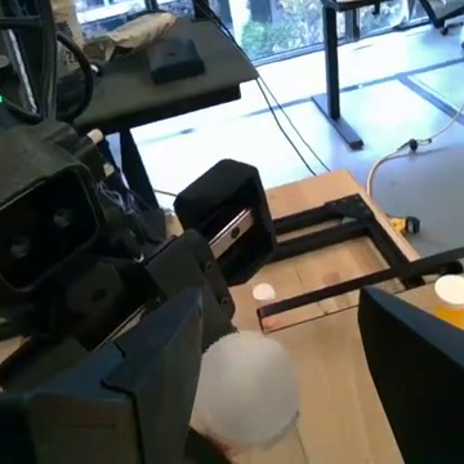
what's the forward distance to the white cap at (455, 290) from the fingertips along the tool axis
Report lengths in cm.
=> approx. 16.0 cm
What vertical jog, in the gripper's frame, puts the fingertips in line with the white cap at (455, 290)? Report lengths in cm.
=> down 8.3 cm
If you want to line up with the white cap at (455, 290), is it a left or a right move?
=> right
